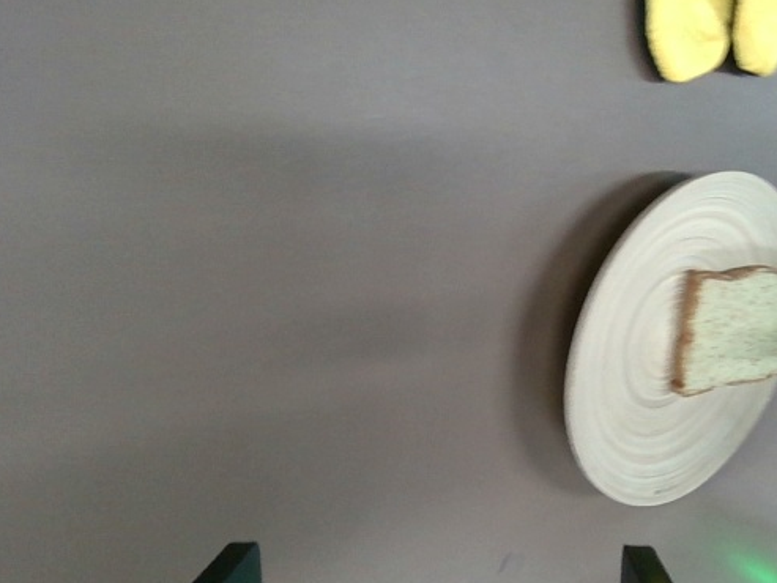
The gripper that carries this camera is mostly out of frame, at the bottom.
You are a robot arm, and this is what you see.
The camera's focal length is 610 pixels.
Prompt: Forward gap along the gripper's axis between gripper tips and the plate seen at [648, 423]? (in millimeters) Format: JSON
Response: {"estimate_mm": 391}

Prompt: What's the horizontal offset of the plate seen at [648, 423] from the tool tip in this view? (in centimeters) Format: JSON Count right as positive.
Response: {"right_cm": 16}

